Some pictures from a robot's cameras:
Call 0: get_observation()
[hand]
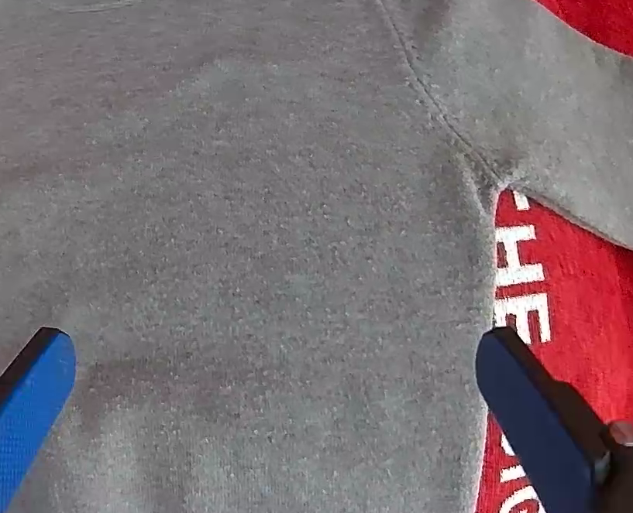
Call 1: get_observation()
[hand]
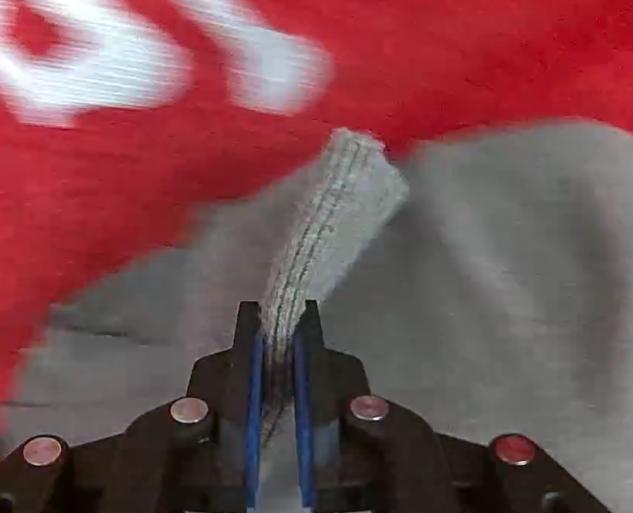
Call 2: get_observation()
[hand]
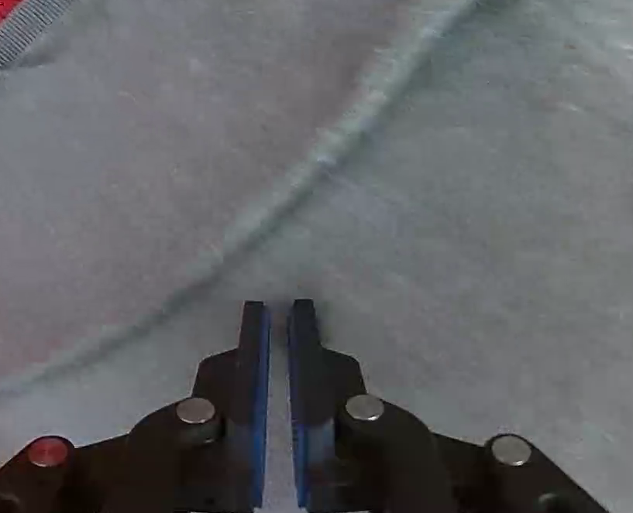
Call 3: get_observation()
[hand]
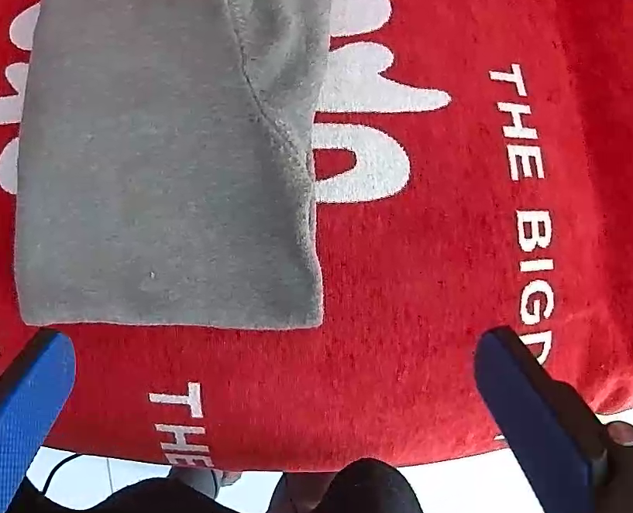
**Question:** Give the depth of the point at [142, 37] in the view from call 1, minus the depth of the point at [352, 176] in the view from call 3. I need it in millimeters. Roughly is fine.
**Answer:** -196

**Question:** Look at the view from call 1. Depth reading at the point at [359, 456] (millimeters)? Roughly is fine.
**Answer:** 75

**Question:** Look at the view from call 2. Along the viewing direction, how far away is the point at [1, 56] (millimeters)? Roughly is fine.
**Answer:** 186

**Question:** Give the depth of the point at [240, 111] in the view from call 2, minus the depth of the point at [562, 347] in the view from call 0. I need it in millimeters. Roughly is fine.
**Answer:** -107

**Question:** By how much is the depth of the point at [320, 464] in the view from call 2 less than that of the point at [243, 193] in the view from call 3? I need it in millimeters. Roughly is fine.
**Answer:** 210

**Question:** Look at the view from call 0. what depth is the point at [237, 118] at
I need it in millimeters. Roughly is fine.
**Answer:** 234

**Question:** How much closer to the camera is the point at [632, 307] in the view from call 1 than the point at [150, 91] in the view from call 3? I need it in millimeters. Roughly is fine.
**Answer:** 154

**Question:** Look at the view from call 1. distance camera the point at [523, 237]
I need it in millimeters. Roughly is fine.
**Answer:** 150

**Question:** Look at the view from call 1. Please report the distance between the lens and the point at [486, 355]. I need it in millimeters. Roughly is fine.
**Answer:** 144

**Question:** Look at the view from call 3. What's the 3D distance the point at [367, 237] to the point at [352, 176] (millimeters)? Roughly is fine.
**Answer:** 44

